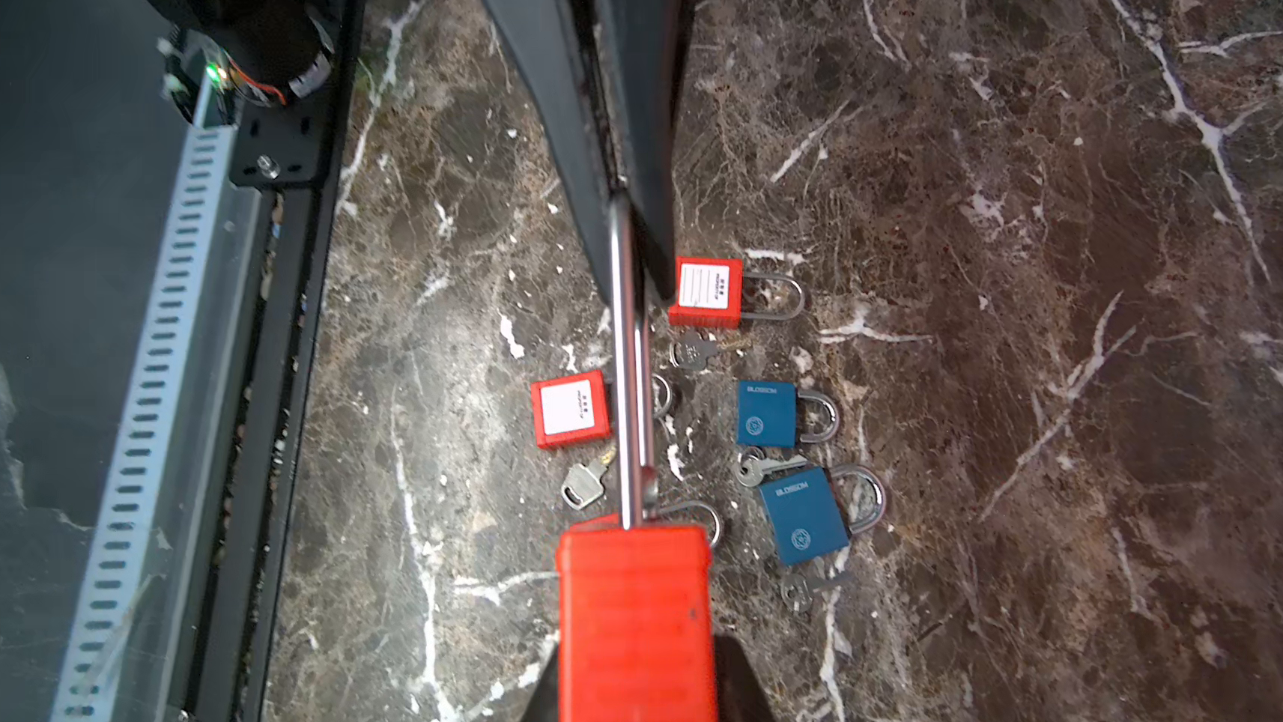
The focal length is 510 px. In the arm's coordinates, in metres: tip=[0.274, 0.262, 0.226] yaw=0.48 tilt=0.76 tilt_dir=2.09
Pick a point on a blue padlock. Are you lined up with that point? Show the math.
Blue padlock: at (765, 400)
Spot straight below the gripper: (636, 663)
Gap right in the picture: about 0.072 m
Gap up in the picture: about 0.095 m
Picture right, in the arm's axes = (cos(yaw), sin(yaw)) = (cos(0.48), sin(0.48)) = (0.887, 0.462)
Picture up, in the arm's axes = (-sin(yaw), cos(yaw)) = (-0.462, 0.887)
Move = gap right * picture right + gap up * picture up = 0.072 * (0.887, 0.462) + 0.095 * (-0.462, 0.887) = (0.020, 0.118) m
New position = tip + move = (0.274, 0.262) + (0.020, 0.118) = (0.294, 0.380) m
Distance to move = sqrt(0.020^2 + 0.118^2) = 0.120 m
Lined up (within 0.02 m)? 0.120 >= 0.02, so no
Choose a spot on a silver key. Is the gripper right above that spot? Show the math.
Silver key: at (755, 468)
Spot straight below the gripper: (636, 663)
Gap right in the picture: about 0.065 m
Gap up in the picture: about 0.058 m
Picture right, in the arm's axes = (cos(yaw), sin(yaw)) = (cos(0.48), sin(0.48)) = (0.887, 0.462)
Picture up, in the arm's axes = (-sin(yaw), cos(yaw)) = (-0.462, 0.887)
Move = gap right * picture right + gap up * picture up = 0.065 * (0.887, 0.462) + 0.058 * (-0.462, 0.887) = (0.031, 0.081) m
New position = tip + move = (0.274, 0.262) + (0.031, 0.081) = (0.305, 0.343) m
Distance to move = sqrt(0.031^2 + 0.081^2) = 0.087 m
Lined up (within 0.02 m)? 0.087 >= 0.02, so no
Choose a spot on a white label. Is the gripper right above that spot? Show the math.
White label: at (705, 281)
Spot straight below the gripper: (636, 663)
Gap right in the picture: about 0.038 m
Gap up in the picture: about 0.166 m
Picture right, in the arm's axes = (cos(yaw), sin(yaw)) = (cos(0.48), sin(0.48)) = (0.887, 0.462)
Picture up, in the arm's axes = (-sin(yaw), cos(yaw)) = (-0.462, 0.887)
Move = gap right * picture right + gap up * picture up = 0.038 * (0.887, 0.462) + 0.166 * (-0.462, 0.887) = (-0.043, 0.165) m
New position = tip + move = (0.274, 0.262) + (-0.043, 0.165) = (0.231, 0.427) m
Distance to move = sqrt((-0.043)^2 + 0.165^2) = 0.171 m
Lined up (within 0.02 m)? 0.171 >= 0.02, so no
